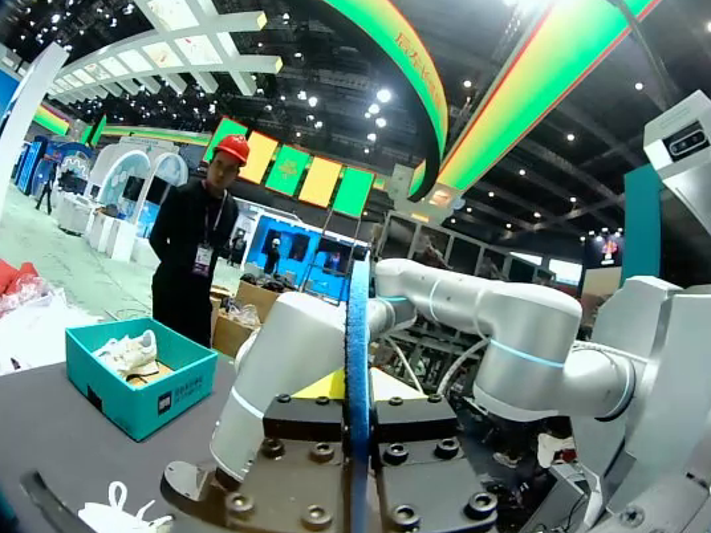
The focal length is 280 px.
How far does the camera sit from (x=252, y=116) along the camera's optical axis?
259.60 inches

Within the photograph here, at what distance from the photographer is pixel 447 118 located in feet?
16.334

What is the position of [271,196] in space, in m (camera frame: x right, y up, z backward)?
(-2.190, 1.792, -6.896)

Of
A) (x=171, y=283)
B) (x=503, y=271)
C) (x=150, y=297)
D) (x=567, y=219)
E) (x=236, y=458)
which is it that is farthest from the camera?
(x=567, y=219)

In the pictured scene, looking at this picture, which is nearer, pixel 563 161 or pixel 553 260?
pixel 563 161

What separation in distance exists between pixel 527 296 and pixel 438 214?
23.544 ft

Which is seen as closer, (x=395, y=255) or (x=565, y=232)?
(x=395, y=255)

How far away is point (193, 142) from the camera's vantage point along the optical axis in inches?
246.84

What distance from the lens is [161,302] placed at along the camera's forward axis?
4.181ft

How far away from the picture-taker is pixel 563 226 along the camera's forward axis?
647.0cm

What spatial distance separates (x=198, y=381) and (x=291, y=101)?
23.271 feet

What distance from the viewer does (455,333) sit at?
2257 millimetres

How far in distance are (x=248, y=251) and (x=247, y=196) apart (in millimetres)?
1583

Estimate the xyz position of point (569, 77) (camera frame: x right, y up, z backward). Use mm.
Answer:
(2835, 2589, -2279)

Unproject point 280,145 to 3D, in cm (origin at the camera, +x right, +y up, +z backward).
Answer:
(-204.2, 324.1, -686.4)

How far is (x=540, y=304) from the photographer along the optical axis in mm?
292

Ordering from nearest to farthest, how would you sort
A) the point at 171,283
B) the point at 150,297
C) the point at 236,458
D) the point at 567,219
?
1. the point at 236,458
2. the point at 171,283
3. the point at 150,297
4. the point at 567,219

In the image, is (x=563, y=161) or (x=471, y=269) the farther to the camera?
(x=563, y=161)

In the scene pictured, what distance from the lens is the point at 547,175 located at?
215.01 inches

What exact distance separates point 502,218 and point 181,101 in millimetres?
10075

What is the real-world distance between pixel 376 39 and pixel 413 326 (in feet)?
11.905

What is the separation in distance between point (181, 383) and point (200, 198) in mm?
1016

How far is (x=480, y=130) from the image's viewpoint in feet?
14.272
